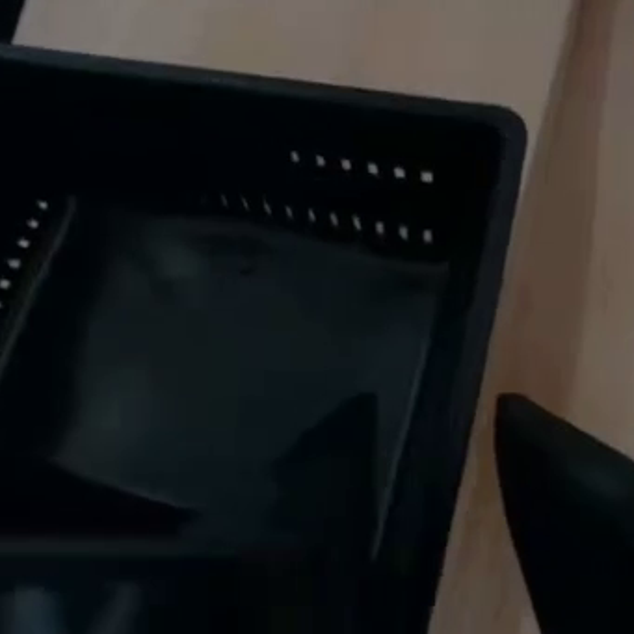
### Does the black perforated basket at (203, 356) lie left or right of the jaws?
left

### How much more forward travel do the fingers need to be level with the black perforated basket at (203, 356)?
8.9 centimeters

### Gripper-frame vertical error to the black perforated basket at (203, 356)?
down by 2.4 centimeters

